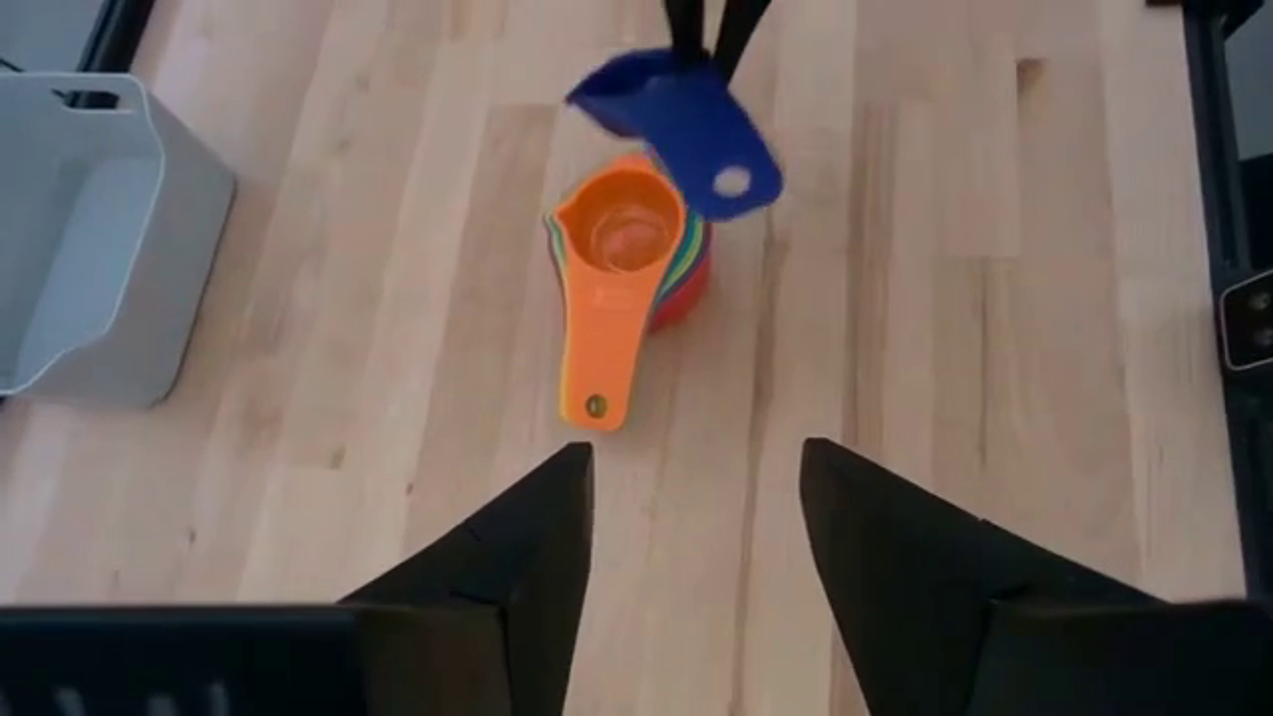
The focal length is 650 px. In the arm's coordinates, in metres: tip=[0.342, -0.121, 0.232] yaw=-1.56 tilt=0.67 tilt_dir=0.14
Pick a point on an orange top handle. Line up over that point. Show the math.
Orange top handle: pixel (621, 217)
Going straight down, the gripper lands at: (711, 541)
Gap right in the image ≈ -0.040 m
Gap up in the image ≈ 0.158 m
Image right, in the arm's axes = (cos(yaw), sin(yaw)) = (cos(-1.56), sin(-1.56)) = (0.011, -1.000)
Image up, in the arm's axes = (-sin(yaw), cos(yaw)) = (1.000, 0.011)
Move = gap right · image right + gap up · image up = -0.040 · (0.011, -1.000) + 0.158 · (1.000, 0.011) = (0.158, 0.042) m
New position = tip + move = (0.342, -0.121) + (0.158, 0.042) = (0.500, -0.079) m
Length of the move = √(0.158² + 0.042²) = 0.163 m
Lined up before the move (within 0.02 m)? 0.163 ≥ 0.02, so no
